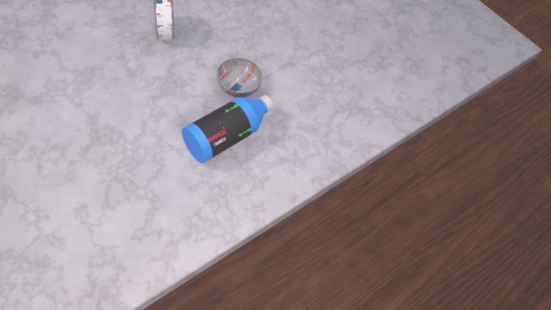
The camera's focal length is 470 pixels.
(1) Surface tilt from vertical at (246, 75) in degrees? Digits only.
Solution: 89
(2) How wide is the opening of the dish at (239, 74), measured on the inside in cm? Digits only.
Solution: 8
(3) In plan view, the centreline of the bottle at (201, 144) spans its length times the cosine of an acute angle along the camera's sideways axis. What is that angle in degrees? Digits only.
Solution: 40
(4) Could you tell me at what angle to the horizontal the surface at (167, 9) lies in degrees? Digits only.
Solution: 28
